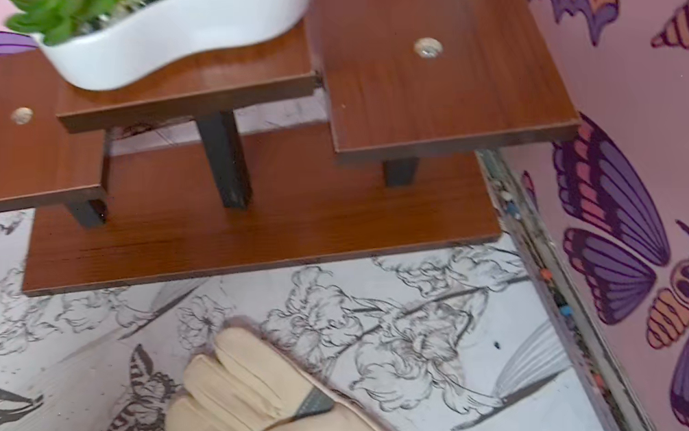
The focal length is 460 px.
1. Can you tell how far the point at <575, 344> is from the camera (inches)? No need to be exact. Use a full sentence.
Relative to the camera, the point at <575, 344> sits at a depth of 17 in.
2. Not the pixel distance, the real one: how far is the point at <575, 344> from the point at <365, 57> (inches)? No need to be exact. Use a full sentence.
The segment joining the point at <575, 344> and the point at <365, 57> has a length of 11 in.
3. checking depth order, the point at <61, 9> or the point at <366, 414> nearer the camera? Use a full sentence.
The point at <61, 9> and the point at <366, 414> differ in depth, and the closer of them is the point at <61, 9>.
4. From the camera's viewpoint, is the point at <572, 382> closer in than the point at <365, 57>?
No.
5. How far is the point at <10, 261> from where the picture was taken (inches)? No need to be exact. Use a full sentence.
The range from the camera to the point at <10, 261> is 17 in.
6. Depth reading at the point at <64, 102> (inches)? No need to be exact. Use a full sentence.
The z-distance from the camera to the point at <64, 102> is 9 in.
